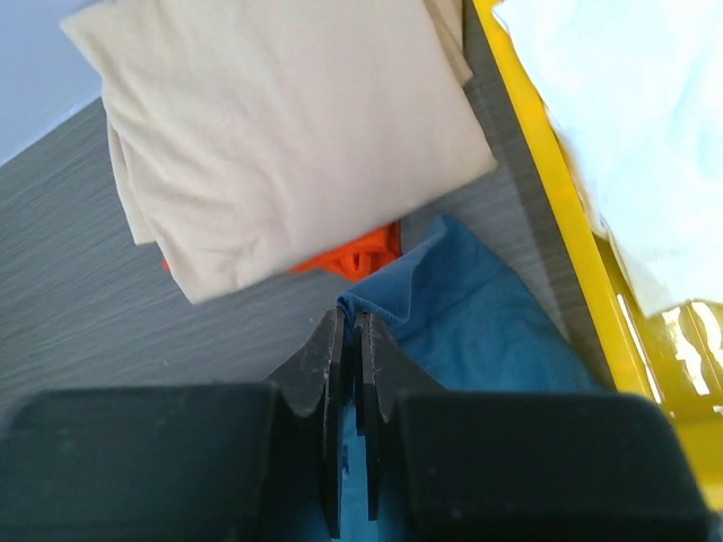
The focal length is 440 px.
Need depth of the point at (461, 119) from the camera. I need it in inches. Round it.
About 10 in

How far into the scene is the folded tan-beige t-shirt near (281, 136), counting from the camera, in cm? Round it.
About 29 cm

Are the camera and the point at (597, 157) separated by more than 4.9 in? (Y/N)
Y

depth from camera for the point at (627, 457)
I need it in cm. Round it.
About 3 cm

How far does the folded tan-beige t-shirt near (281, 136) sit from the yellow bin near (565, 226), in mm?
About 184 mm

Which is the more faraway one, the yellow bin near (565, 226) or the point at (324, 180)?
The point at (324, 180)

